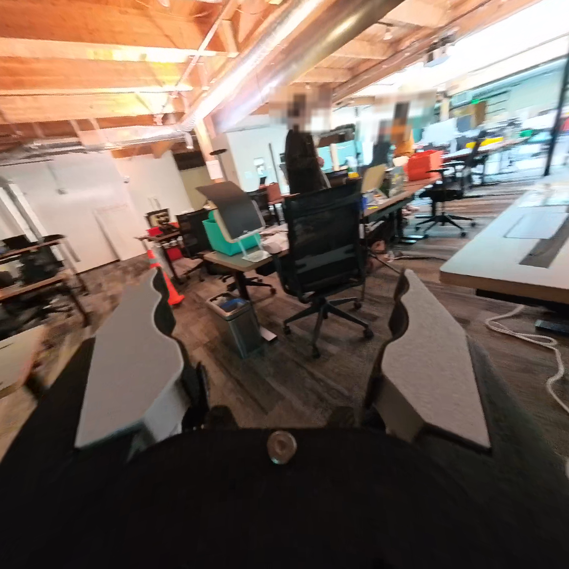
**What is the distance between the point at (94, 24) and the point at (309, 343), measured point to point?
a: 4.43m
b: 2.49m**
a

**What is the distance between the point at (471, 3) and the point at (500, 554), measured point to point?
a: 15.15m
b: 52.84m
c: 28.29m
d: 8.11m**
d

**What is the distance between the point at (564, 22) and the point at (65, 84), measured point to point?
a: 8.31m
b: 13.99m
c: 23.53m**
a

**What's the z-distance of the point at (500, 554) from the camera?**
0.04m

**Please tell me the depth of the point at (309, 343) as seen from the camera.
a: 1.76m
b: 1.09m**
a

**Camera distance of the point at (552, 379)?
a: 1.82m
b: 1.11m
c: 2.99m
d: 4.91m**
b

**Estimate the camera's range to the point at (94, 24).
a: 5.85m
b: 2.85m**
b

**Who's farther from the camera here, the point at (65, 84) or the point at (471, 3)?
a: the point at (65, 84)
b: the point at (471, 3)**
b

